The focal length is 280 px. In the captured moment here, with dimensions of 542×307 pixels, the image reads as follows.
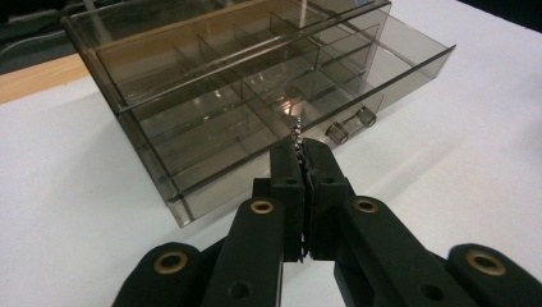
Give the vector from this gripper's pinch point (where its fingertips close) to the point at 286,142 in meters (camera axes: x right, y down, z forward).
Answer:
(-0.003, -0.012, 0.004)

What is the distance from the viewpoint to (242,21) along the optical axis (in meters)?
0.265

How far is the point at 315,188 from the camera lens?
0.264 feet

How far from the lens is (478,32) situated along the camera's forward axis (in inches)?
16.52

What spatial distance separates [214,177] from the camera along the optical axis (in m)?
0.128

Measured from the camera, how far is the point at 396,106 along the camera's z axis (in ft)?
1.019

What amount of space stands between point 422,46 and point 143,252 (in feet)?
0.881

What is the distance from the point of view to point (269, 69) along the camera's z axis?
203 millimetres

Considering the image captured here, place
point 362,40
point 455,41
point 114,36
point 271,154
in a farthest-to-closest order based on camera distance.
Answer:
1. point 455,41
2. point 362,40
3. point 114,36
4. point 271,154

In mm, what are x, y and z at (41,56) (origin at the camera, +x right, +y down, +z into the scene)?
(-1212, -511, 1452)

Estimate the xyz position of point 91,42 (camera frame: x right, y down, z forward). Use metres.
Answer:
(-0.136, -0.084, 0.208)

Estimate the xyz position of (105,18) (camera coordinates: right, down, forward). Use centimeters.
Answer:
(-13.1, -10.7, 21.8)

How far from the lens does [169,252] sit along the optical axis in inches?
2.38

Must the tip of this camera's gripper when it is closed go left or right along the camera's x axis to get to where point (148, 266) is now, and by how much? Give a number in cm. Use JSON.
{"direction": "left", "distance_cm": 3.5}

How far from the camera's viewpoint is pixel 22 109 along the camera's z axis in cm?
29.2

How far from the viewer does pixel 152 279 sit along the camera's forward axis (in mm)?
54

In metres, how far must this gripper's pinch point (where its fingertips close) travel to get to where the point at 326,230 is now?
0.036

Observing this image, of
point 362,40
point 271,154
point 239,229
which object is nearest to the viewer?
point 239,229

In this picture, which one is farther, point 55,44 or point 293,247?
point 55,44

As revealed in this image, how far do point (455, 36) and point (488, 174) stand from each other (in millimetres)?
259

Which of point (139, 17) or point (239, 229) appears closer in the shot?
point (239, 229)

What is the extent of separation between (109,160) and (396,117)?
29.3 cm

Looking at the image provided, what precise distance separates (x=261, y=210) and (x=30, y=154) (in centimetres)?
29.0

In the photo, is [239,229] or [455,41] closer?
[239,229]

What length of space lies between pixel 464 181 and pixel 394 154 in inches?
2.53

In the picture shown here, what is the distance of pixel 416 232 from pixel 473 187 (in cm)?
7.9

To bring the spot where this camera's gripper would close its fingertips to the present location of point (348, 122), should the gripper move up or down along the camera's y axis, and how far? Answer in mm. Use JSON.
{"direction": "up", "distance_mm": 27}
